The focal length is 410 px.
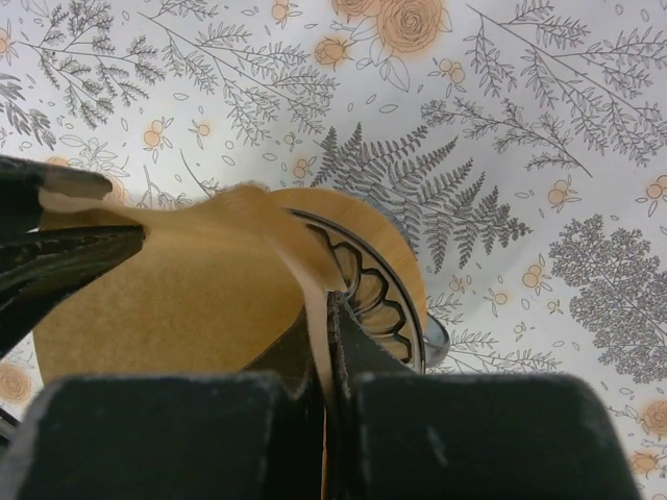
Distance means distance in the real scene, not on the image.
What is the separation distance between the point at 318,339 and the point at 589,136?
0.26 m

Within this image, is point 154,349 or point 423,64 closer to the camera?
point 154,349

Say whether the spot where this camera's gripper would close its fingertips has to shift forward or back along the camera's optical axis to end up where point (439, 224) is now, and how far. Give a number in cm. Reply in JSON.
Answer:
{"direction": "forward", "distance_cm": 14.1}

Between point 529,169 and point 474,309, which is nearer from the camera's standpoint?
point 529,169

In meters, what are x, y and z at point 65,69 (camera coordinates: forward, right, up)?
(0.308, -0.203, 0.139)

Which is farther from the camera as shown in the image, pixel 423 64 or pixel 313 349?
pixel 423 64

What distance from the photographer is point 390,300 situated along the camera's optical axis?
5.49 inches

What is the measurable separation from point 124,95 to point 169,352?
24.2cm

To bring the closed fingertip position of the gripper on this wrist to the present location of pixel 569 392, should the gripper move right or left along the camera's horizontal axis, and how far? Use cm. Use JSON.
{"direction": "right", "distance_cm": 2.2}

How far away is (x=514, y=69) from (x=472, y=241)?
116 mm

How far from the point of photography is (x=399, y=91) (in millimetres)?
277

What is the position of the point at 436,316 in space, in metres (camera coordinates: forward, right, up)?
(0.303, 0.077, -0.048)

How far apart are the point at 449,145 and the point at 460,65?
0.171 feet

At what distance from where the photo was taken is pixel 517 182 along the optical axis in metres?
0.28

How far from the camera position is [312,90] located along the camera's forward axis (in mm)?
285

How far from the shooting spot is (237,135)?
0.981 ft

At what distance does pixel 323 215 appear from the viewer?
188 millimetres

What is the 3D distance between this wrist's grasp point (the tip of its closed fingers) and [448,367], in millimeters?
197

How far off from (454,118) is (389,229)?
129 mm

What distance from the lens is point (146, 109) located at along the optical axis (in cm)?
30.5

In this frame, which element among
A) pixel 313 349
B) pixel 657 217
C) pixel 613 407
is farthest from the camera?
pixel 613 407

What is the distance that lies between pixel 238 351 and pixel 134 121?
24.2 cm

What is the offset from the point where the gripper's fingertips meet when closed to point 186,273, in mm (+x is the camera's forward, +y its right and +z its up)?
(-9, -48, 10)

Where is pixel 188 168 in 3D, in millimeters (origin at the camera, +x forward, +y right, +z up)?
(309, -109, 63)

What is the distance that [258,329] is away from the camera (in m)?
0.14

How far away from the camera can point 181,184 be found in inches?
12.27

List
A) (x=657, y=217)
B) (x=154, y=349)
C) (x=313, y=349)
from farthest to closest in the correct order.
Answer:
(x=657, y=217) → (x=154, y=349) → (x=313, y=349)
